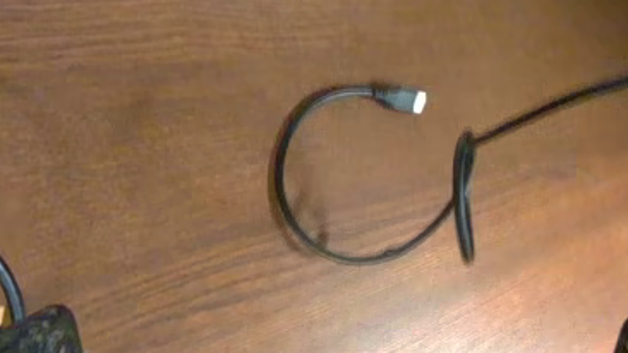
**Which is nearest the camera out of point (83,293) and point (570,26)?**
Point (83,293)

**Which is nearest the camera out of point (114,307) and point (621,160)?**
Point (114,307)

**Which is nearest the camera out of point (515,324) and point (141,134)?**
Point (141,134)

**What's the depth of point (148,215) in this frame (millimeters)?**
Approximately 341mm

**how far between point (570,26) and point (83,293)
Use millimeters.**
Approximately 623mm

